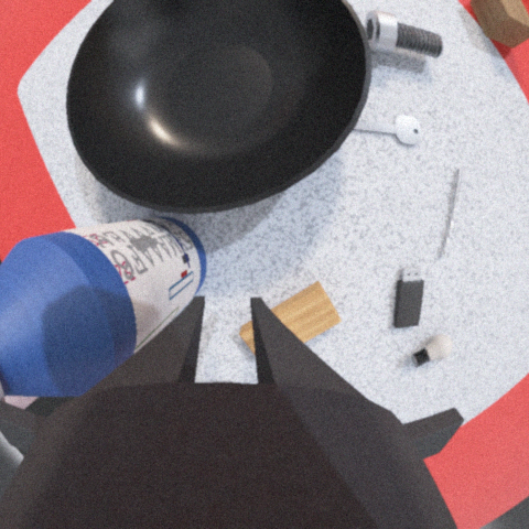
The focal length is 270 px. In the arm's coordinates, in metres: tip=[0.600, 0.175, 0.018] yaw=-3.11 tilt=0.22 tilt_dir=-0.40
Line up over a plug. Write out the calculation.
Plug: pixel (409, 298)
Where the gripper would land: (243, 272)
Gap right in the picture: about 0.115 m
Gap up in the picture: about -0.008 m
Picture right, in the arm's axes = (cos(yaw), sin(yaw)) = (cos(-3.11), sin(-3.11)) = (-1.000, -0.032)
Picture up, in the arm's axes = (-sin(yaw), cos(yaw)) = (0.032, -1.000)
Move = gap right * picture right + gap up * picture up = 0.115 * (-1.000, -0.032) + (-0.008) * (0.032, -1.000) = (-0.115, 0.004) m
Goal = tip + move = (0.600, 0.175) + (-0.115, 0.004) = (0.485, 0.179) m
Length of the move = sqrt((-0.115)^2 + 0.004^2) = 0.115 m
Lined up before the move (within 0.02 m)? 0.115 >= 0.02, so no
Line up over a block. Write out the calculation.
Block: pixel (301, 315)
Where the gripper would land: (243, 272)
Gap right in the picture: about 0.039 m
Gap up in the picture: about -0.020 m
Picture right, in the arm's axes = (cos(yaw), sin(yaw)) = (cos(-3.11), sin(-3.11)) = (-1.000, -0.032)
Picture up, in the arm's axes = (-sin(yaw), cos(yaw)) = (0.032, -1.000)
Move = gap right * picture right + gap up * picture up = 0.039 * (-1.000, -0.032) + (-0.020) * (0.032, -1.000) = (-0.040, 0.019) m
Goal = tip + move = (0.600, 0.175) + (-0.040, 0.019) = (0.560, 0.194) m
Length of the move = sqrt((-0.040)^2 + 0.019^2) = 0.044 m
Lined up before the move (within 0.02 m)? 0.044 >= 0.02, so no
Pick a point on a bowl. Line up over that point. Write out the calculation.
Bowl: pixel (215, 97)
Where the gripper would land: (243, 272)
Gap right in the picture: about -0.020 m
Gap up in the picture: about 0.117 m
Picture right, in the arm's axes = (cos(yaw), sin(yaw)) = (cos(-3.11), sin(-3.11)) = (-1.000, -0.032)
Picture up, in the arm's axes = (-sin(yaw), cos(yaw)) = (0.032, -1.000)
Move = gap right * picture right + gap up * picture up = -0.020 * (-1.000, -0.032) + 0.117 * (0.032, -1.000) = (0.024, -0.116) m
Goal = tip + move = (0.600, 0.175) + (0.024, -0.116) = (0.624, 0.059) m
Length of the move = sqrt(0.024^2 + (-0.116)^2) = 0.118 m
Lined up before the move (within 0.02 m)? 0.118 >= 0.02, so no
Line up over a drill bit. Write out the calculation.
Drill bit: pixel (452, 208)
Where the gripper would land: (243, 272)
Gap right in the picture: about 0.144 m
Gap up in the picture: about 0.054 m
Picture right, in the arm's axes = (cos(yaw), sin(yaw)) = (cos(-3.11), sin(-3.11)) = (-1.000, -0.032)
Picture up, in the arm's axes = (-sin(yaw), cos(yaw)) = (0.032, -1.000)
Move = gap right * picture right + gap up * picture up = 0.144 * (-1.000, -0.032) + 0.054 * (0.032, -1.000) = (-0.142, -0.059) m
Goal = tip + move = (0.600, 0.175) + (-0.142, -0.059) = (0.458, 0.116) m
Length of the move = sqrt((-0.142)^2 + (-0.059)^2) = 0.154 m
Lined up before the move (within 0.02 m)? 0.154 >= 0.02, so no
